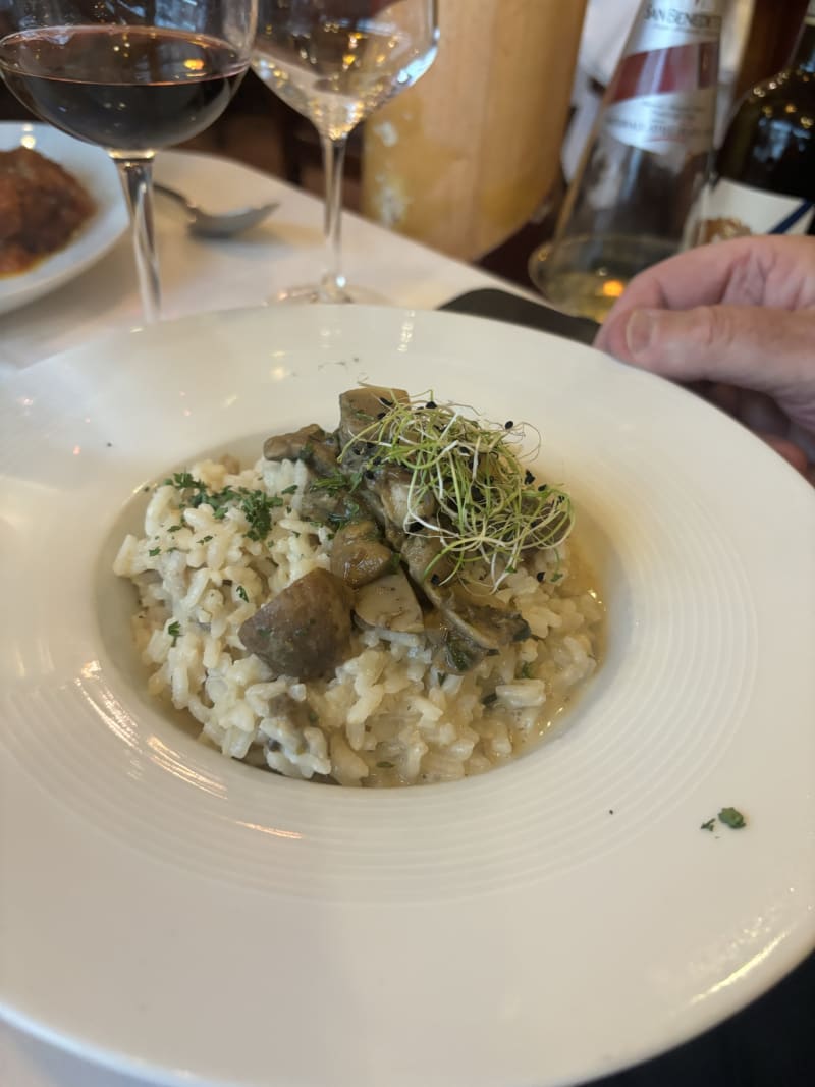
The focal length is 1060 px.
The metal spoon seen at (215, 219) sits 61 centimetres from the camera.
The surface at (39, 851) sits 28 centimetres from the camera.
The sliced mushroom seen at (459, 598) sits 36 centimetres from the camera.
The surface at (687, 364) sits 46 centimetres from the camera.
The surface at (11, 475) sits 39 centimetres from the camera.
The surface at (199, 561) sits 38 centimetres from the camera.
